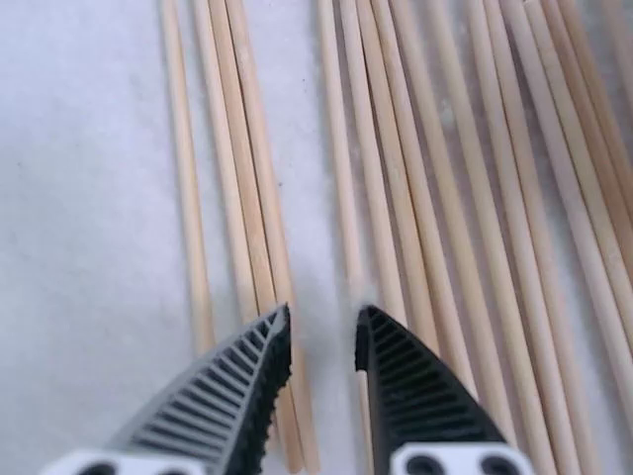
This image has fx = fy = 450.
The distance from the camera to the surface at (x=555, y=185) is 143 millimetres.
The z-distance from the camera to the surface at (x=415, y=264) is 140 millimetres.
The Euclidean distance from the surface at (x=526, y=57) to the surface at (x=614, y=82) measures 30 millimetres.
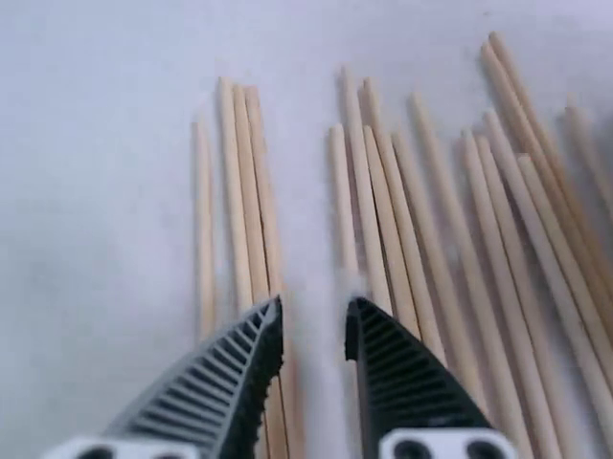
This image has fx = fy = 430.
The distance from the camera to the surface at (x=300, y=77) is 194 millimetres.
The z-distance from the camera to the surface at (x=245, y=70) is 199 millimetres.
The Euclidean distance from the surface at (x=533, y=349) to the surface at (x=245, y=70) measures 162 millimetres.
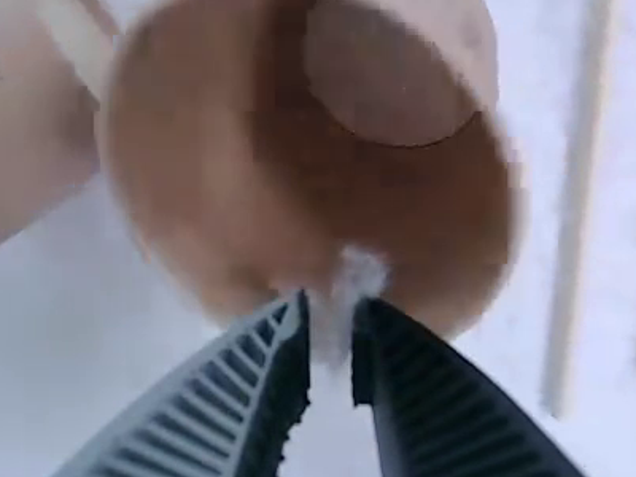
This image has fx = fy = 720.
The distance from the camera to the surface at (x=290, y=15) is 184 millimetres.
The z-distance from the camera to the surface at (x=593, y=99) is 197 millimetres.
The Euclidean distance from the surface at (x=590, y=223) to the surface at (x=620, y=110) measures 36 millimetres.
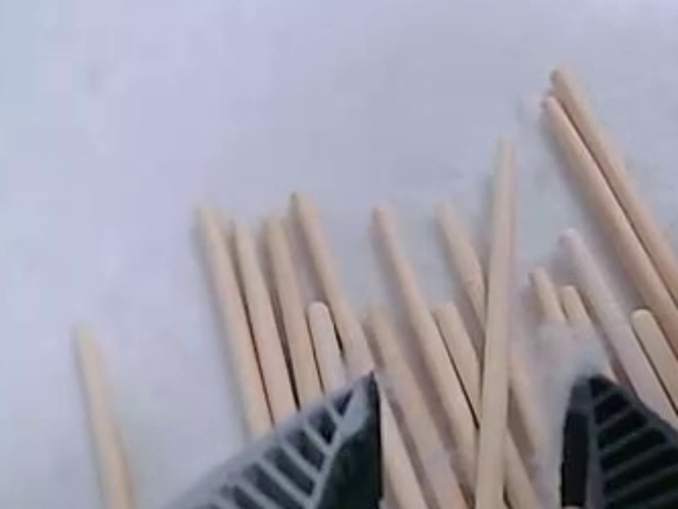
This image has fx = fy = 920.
The distance from the camera to the surface at (x=404, y=15) is 247 millimetres.
The z-distance from the camera to the surface at (x=422, y=296) is 215 millimetres.
The Euclidean distance from the surface at (x=396, y=316) to the surface at (x=74, y=444) measures 79 millimetres.
